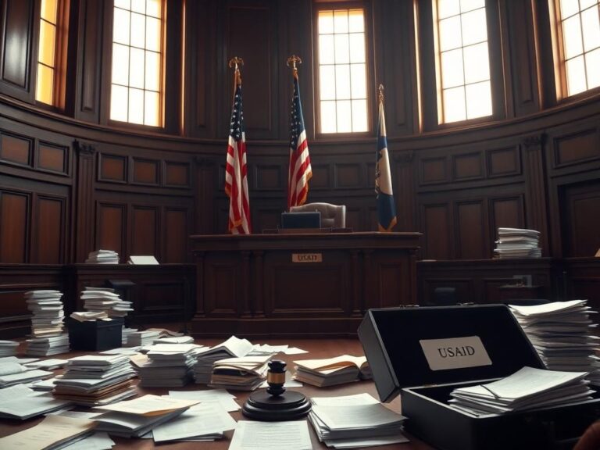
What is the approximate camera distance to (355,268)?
4605 mm

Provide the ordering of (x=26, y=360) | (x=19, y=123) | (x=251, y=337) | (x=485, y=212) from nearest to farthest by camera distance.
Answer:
(x=26, y=360), (x=251, y=337), (x=19, y=123), (x=485, y=212)

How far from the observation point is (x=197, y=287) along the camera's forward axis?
4.64 m

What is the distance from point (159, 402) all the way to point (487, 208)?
591 cm

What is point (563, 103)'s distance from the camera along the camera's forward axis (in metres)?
6.27

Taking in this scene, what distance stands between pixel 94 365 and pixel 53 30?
19.5 ft

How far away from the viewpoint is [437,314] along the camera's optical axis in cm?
181

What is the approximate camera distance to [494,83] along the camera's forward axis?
688cm

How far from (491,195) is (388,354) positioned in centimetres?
567

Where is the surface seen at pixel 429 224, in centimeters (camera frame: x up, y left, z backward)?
(1, -196, -714)

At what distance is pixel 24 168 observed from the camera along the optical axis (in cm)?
563

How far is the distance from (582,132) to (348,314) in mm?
3854

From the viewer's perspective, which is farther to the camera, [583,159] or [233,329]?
[583,159]

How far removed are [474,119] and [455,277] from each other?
244 centimetres

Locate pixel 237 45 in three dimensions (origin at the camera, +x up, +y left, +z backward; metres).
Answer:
(2.87, 1.01, -7.55)

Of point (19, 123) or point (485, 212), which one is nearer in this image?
point (19, 123)

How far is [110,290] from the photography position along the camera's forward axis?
175 inches

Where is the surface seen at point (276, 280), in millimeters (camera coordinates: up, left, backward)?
(-543, 235, -4648)

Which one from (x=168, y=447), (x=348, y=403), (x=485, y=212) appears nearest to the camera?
(x=168, y=447)

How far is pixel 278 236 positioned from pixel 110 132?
11.4ft

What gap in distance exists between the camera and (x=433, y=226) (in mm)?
7117

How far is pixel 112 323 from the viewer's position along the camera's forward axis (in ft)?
13.2
